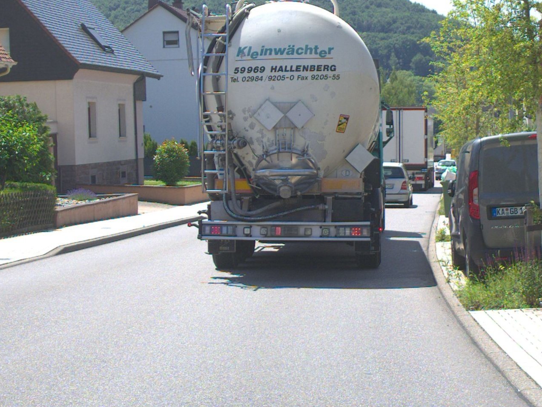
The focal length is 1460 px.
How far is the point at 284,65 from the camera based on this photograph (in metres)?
19.0

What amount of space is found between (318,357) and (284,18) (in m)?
8.02

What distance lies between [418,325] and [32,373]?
476 cm

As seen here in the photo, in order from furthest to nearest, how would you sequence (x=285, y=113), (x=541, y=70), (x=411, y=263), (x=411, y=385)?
(x=411, y=263) → (x=285, y=113) → (x=541, y=70) → (x=411, y=385)

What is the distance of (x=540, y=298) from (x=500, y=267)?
65cm

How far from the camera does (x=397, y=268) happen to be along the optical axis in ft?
72.7

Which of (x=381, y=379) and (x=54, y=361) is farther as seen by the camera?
(x=54, y=361)

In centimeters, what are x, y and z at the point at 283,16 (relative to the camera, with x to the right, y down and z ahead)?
(16, -247, 1933)

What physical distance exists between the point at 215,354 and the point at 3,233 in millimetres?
17802

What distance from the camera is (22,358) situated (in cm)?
1189

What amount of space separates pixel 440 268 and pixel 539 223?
251 inches

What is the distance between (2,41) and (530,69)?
2875cm

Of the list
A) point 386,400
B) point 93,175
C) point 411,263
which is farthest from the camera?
point 93,175

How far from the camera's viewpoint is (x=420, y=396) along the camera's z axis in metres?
9.94

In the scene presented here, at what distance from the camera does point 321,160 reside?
18.9 metres

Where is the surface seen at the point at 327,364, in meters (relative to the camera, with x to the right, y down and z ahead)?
(0.44, 1.26, 11.50)

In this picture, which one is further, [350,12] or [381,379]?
[350,12]

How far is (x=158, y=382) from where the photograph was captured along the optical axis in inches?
417

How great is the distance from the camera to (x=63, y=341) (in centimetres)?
1295

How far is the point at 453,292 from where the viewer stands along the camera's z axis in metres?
17.8

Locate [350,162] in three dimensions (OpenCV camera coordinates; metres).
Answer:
(1.07, -0.55, 19.57)

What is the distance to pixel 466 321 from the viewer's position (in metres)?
14.9

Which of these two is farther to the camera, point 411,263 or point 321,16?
point 411,263
